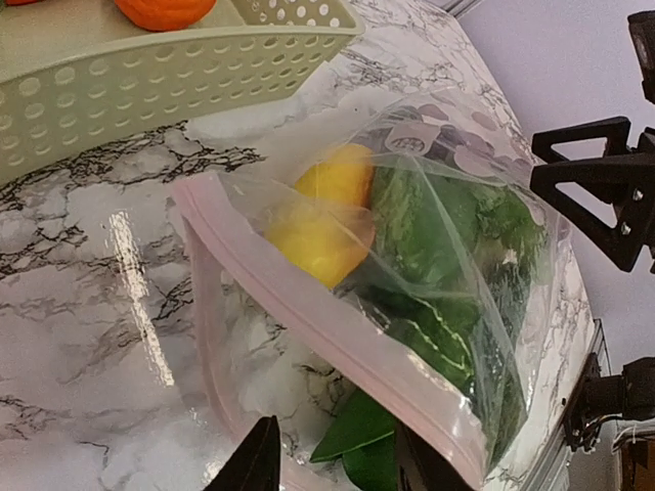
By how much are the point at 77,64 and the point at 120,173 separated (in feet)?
0.260

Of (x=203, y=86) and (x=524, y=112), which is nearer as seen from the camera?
(x=203, y=86)

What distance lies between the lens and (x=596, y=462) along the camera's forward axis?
42.0cm

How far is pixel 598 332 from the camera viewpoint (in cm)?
53.8

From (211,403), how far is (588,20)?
0.784m

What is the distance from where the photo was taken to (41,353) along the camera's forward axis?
0.117m

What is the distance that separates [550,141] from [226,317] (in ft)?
0.807

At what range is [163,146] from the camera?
18.1cm

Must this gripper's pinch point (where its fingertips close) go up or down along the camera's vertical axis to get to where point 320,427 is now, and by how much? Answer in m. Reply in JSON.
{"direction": "down", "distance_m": 0.050}

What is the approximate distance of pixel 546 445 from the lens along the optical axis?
12.84 inches

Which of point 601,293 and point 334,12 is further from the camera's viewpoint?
point 601,293

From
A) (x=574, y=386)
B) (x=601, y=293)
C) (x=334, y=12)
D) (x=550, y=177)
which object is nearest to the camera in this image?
(x=550, y=177)

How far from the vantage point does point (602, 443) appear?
0.450 m

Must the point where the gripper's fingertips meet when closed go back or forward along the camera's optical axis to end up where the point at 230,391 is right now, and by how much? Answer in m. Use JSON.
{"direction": "forward", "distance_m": 0.072}

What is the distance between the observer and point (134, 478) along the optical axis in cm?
12.3

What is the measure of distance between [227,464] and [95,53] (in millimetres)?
138

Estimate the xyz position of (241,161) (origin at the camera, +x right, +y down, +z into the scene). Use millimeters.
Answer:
(-59, -58, 209)

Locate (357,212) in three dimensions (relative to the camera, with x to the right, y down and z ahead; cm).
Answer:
(1.3, -2.2, 18.4)

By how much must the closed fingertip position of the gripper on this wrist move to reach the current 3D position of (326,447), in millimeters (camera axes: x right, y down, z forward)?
(-5, 54, 77)

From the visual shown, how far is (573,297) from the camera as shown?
0.484 metres

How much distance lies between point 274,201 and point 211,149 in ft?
0.173

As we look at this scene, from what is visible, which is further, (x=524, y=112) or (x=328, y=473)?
(x=524, y=112)

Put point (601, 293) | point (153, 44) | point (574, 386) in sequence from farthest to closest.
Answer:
point (601, 293) > point (574, 386) > point (153, 44)

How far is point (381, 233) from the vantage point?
0.176 metres

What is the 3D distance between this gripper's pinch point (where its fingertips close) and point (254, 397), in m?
0.093

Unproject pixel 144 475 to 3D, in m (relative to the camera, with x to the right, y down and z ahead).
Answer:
(-0.092, 0.108, 0.126)

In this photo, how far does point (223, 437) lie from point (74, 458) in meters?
0.079
